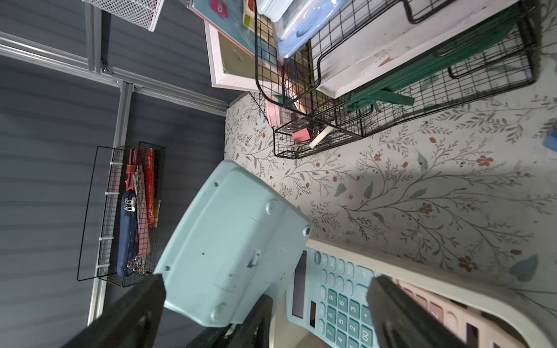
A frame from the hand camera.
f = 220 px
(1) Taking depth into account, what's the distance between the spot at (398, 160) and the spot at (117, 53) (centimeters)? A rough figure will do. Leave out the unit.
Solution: 80
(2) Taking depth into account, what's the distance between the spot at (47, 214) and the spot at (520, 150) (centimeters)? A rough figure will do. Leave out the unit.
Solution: 100
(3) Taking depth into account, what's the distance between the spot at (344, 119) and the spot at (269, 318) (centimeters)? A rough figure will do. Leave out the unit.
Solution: 37
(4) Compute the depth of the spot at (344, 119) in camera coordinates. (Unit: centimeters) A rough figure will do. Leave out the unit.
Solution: 46
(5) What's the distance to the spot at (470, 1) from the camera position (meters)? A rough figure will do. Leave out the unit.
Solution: 0.17
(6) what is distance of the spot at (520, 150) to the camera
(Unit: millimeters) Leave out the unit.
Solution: 273
